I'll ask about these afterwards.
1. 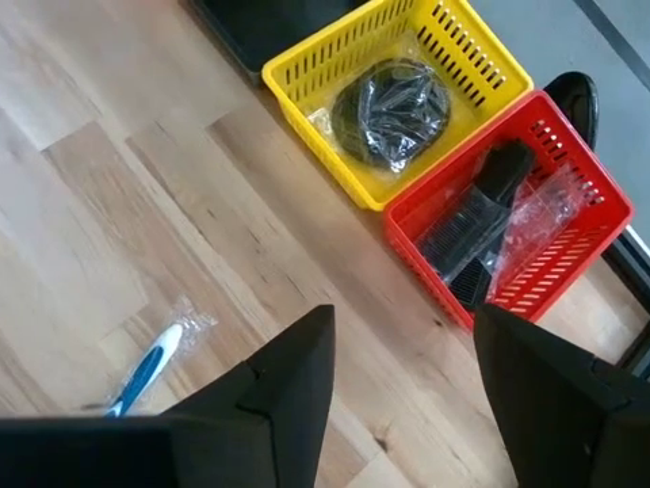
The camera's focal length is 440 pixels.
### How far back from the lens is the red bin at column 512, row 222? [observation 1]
It's about 0.307 m away.

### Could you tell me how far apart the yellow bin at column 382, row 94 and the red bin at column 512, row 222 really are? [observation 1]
approx 0.132 m

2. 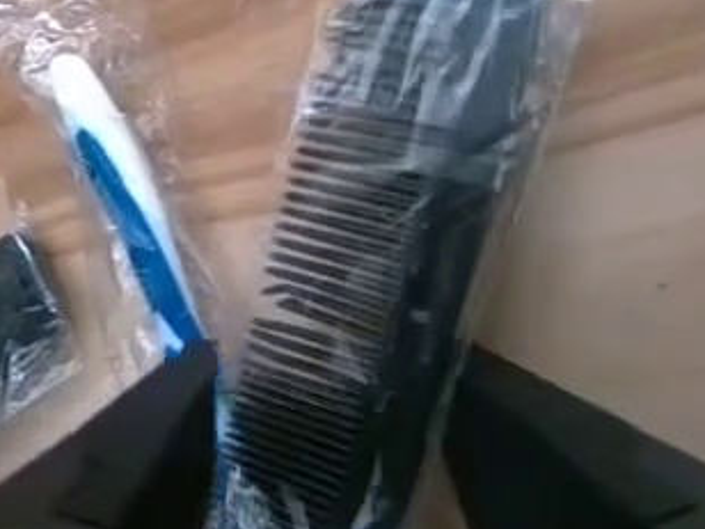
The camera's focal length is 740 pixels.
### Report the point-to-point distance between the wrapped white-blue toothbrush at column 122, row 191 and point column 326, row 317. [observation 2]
I get 0.054 m.

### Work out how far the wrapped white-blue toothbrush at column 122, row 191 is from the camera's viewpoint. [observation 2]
It's roughly 0.133 m from the lens.

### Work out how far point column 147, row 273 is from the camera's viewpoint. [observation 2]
Somewhere near 0.132 m.

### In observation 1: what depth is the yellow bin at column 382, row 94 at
That's 0.311 m.

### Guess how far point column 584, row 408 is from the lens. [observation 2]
0.084 m, roughly.

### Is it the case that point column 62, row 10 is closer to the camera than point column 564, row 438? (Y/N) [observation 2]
N

